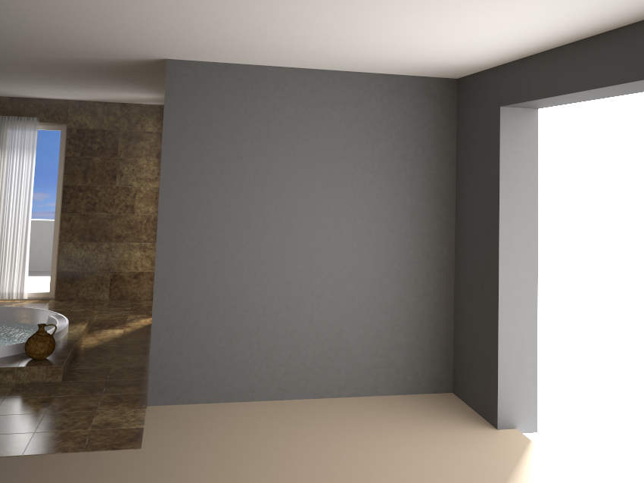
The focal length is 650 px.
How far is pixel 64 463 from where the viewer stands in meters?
4.06

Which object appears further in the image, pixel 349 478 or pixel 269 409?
pixel 269 409

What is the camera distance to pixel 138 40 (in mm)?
4048

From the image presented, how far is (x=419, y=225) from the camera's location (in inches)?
208

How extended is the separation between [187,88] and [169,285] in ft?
4.74

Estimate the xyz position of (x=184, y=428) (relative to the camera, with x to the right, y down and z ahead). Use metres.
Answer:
(-0.90, 1.19, 4.62)

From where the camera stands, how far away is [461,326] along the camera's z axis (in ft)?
17.4

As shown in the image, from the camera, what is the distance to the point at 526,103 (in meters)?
4.27

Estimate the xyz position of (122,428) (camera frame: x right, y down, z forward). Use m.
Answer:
(-1.29, 1.18, 4.57)

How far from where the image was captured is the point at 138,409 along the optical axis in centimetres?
493

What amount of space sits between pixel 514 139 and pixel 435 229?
106 centimetres

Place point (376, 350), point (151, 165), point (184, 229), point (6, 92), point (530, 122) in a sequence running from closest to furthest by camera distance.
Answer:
point (530, 122) < point (184, 229) < point (376, 350) < point (6, 92) < point (151, 165)

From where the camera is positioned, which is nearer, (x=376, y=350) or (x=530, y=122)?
(x=530, y=122)

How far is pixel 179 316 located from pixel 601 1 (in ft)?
11.6

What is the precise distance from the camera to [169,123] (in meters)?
4.78

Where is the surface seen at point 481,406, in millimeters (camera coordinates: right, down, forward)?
(1142, 1153, 4993)

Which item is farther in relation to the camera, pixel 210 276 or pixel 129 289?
pixel 129 289

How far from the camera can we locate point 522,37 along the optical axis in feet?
11.7

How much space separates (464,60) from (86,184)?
5616mm

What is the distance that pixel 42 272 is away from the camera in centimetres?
1067

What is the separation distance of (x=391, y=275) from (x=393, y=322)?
367 mm

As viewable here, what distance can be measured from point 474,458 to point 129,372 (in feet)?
9.54

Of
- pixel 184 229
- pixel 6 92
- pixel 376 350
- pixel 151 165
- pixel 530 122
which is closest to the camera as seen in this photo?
pixel 530 122
